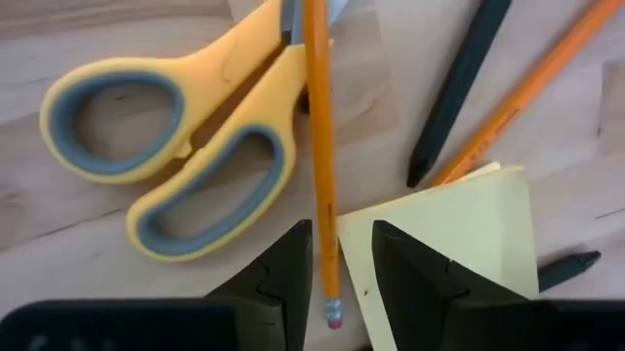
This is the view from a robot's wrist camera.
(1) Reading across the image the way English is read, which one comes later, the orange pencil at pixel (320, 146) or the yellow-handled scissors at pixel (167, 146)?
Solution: The orange pencil.
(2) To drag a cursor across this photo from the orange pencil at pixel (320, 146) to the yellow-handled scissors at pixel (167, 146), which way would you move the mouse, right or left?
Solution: Left.
